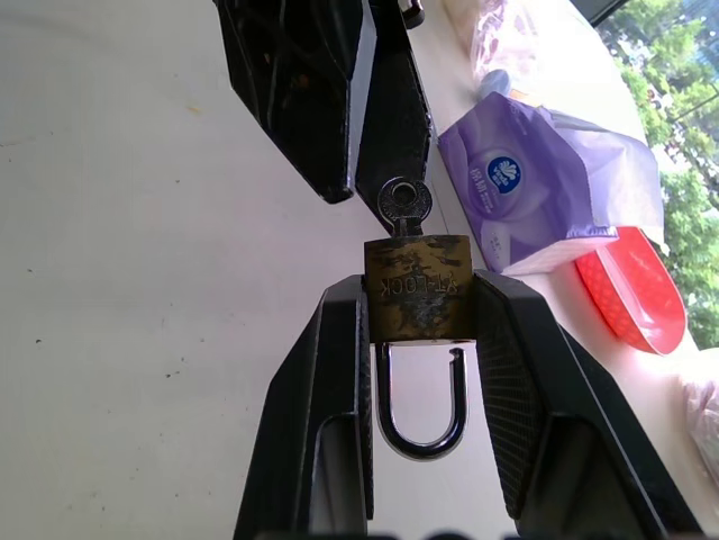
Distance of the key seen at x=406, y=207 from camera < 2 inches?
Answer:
no
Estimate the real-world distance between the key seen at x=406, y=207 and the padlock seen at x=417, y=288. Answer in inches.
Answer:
It's about 0.9 inches.
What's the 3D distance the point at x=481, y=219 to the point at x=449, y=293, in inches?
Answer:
approx 10.9 inches
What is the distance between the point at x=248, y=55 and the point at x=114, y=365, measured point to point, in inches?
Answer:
About 5.0 inches.
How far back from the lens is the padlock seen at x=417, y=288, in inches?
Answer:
I'd estimate 3.7 inches.
